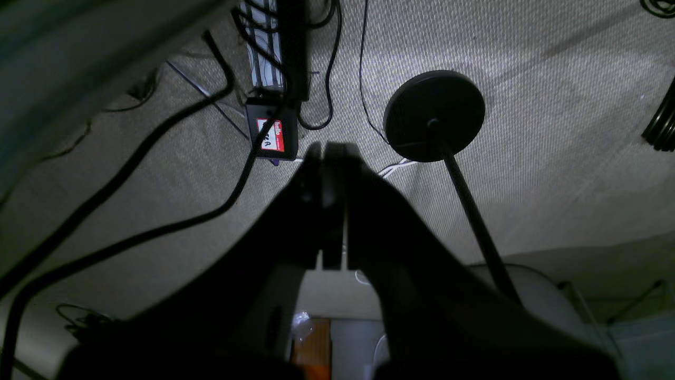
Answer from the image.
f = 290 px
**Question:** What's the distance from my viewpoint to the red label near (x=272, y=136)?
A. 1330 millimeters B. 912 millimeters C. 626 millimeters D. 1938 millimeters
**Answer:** C. 626 millimeters

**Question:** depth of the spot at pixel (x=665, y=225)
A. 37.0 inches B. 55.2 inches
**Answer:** A. 37.0 inches

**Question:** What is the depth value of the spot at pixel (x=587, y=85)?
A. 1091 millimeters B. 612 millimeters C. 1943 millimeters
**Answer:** B. 612 millimeters

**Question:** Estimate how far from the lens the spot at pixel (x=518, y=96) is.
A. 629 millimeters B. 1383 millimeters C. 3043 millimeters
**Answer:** A. 629 millimeters

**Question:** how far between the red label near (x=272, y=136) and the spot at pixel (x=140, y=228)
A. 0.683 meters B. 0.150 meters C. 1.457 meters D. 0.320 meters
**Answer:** A. 0.683 meters

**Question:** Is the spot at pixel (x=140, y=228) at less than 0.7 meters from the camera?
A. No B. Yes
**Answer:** A. No

